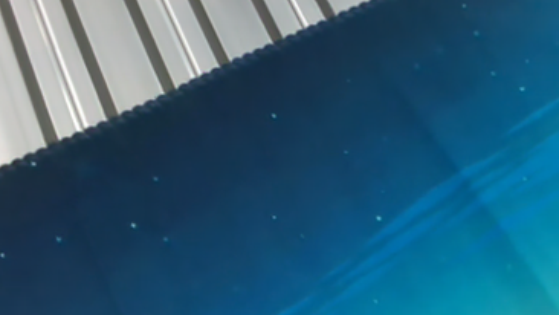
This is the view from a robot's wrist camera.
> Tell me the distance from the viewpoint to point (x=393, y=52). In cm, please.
From where the picture was taken, point (x=393, y=52) is about 46.5 cm away.
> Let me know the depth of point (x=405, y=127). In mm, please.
Point (x=405, y=127) lies at roughly 441 mm from the camera.
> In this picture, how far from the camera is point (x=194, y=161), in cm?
The camera sees point (x=194, y=161) at a depth of 43.9 cm.
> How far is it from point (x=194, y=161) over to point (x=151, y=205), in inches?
Taking depth into account, point (x=194, y=161) and point (x=151, y=205) are 1.5 in apart.
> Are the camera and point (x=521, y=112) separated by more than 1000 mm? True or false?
false
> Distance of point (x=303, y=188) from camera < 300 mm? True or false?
false
